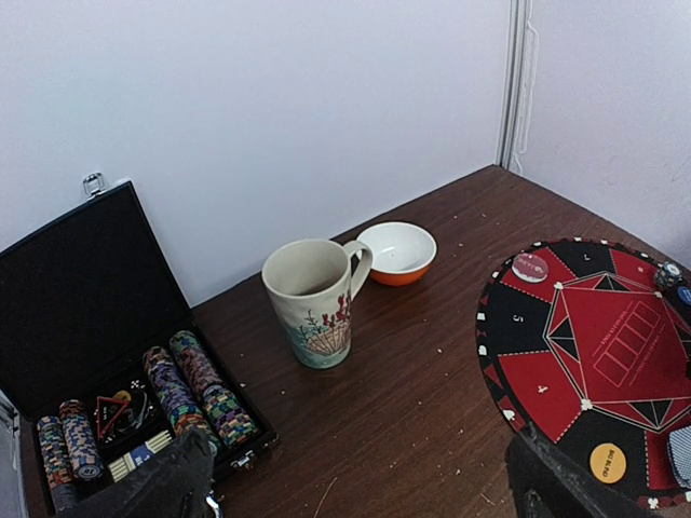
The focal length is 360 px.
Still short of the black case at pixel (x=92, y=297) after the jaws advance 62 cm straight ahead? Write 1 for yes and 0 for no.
0

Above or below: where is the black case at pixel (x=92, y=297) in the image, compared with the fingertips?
above

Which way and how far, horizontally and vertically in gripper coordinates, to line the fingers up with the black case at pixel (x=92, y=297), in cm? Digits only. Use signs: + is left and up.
[33, -10]

